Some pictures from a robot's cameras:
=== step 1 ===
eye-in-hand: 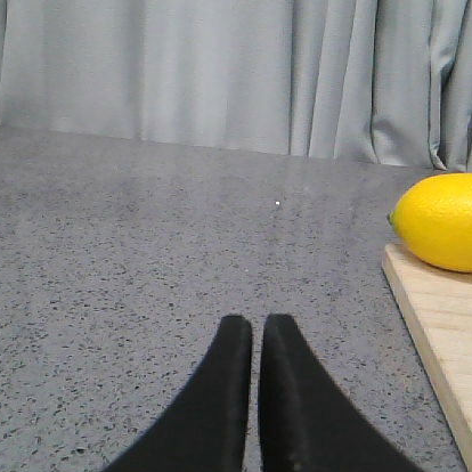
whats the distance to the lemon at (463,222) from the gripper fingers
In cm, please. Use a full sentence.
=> The distance from the fingertips to the lemon at (463,222) is 27.2 centimetres.
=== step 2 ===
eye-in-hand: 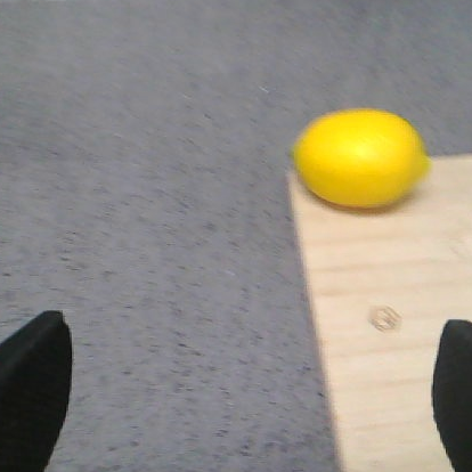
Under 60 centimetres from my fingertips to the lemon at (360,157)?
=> yes
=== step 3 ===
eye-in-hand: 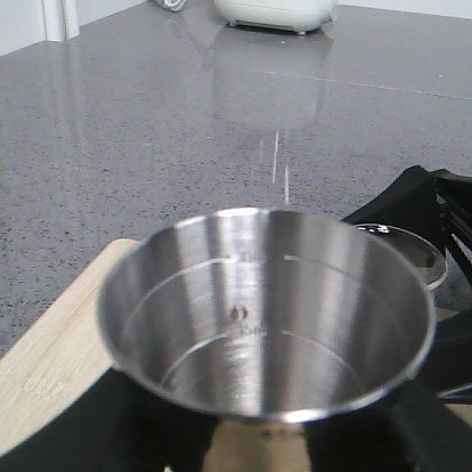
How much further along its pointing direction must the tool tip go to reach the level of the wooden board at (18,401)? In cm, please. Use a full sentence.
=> For the fingertips to be even with the wooden board at (18,401), the arm must advance 9.3 centimetres.
